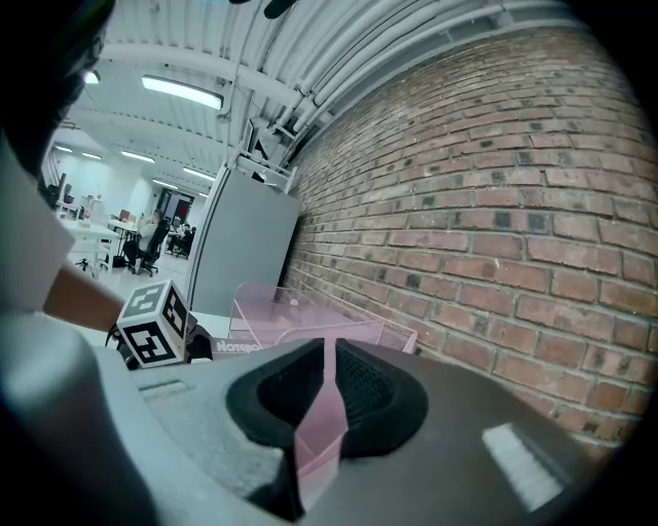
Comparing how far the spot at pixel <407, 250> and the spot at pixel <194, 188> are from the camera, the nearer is the spot at pixel <407, 250>.
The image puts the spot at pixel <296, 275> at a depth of 94.4 centimeters.
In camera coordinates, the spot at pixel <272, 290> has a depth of 39.9 centimeters.
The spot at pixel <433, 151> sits 39.3 centimeters from the camera.
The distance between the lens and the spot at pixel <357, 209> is 63.8 centimeters.
